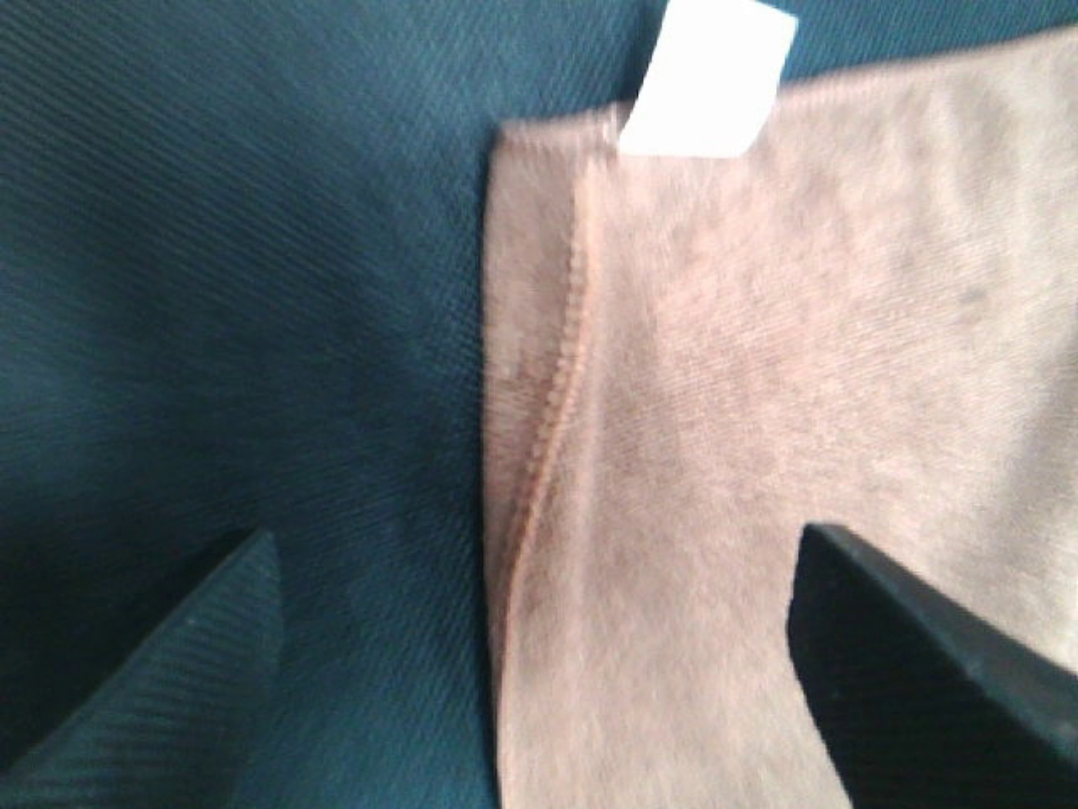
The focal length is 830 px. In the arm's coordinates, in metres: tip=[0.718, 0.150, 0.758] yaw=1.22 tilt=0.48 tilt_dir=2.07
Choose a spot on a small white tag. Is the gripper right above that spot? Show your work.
Small white tag: pixel (704, 101)
Spot straight below the gripper: (482, 545)
Error right in the picture ≈ 0.047 m
Error up in the picture ≈ 0.085 m
Picture right, in the arm's axes = (cos(yaw), sin(yaw)) = (cos(1.22), sin(1.22)) = (0.344, 0.939)
Picture up, in the arm's axes = (-sin(yaw), cos(yaw)) = (-0.939, 0.344)
Move = error right × picture right + error up × picture up = 0.047 × (0.344, 0.939) + 0.085 × (-0.939, 0.344) = (-0.064, 0.073) m
Goal = tip + move = (0.718, 0.150) + (-0.064, 0.073) = (0.654, 0.223) m
Distance to move = √((-0.064)² + 0.073²) = 0.097 m
Lined up (within 0.02 m)? 0.097 ≥ 0.02, so no
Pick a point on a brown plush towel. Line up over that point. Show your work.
Brown plush towel: pixel (814, 327)
Spot straight below the gripper: (482, 545)
Error right in the picture ≈ 0.075 m
Error up in the picture ≈ 0.040 m
Picture right, in the arm's axes = (cos(yaw), sin(yaw)) = (cos(1.22), sin(1.22)) = (0.344, 0.939)
Picture up, in the arm's axes = (-sin(yaw), cos(yaw)) = (-0.939, 0.344)
Move = error right × picture right + error up × picture up = 0.075 × (0.344, 0.939) + 0.040 × (-0.939, 0.344) = (-0.012, 0.084) m
Goal = tip + move = (0.718, 0.150) + (-0.012, 0.084) = (0.706, 0.234) m
Distance to move = √((-0.012)² + 0.084²) = 0.085 m
Lined up before moving (within 0.02 m)? 0.085 ≥ 0.02, so no
